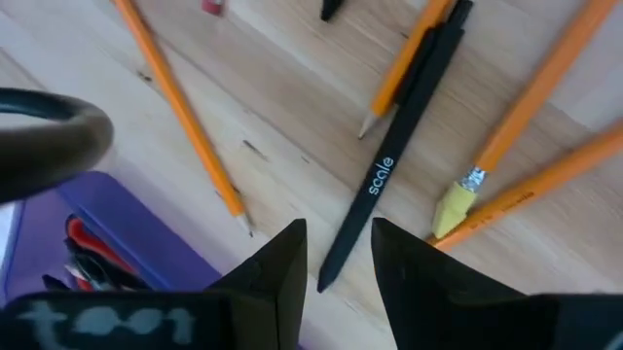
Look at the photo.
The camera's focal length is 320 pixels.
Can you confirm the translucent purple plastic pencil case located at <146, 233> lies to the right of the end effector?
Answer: No.
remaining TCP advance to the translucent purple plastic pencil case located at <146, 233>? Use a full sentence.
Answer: In the pointing direction, the distance still to close between the jaws and the translucent purple plastic pencil case located at <146, 233> is 0.061 m.
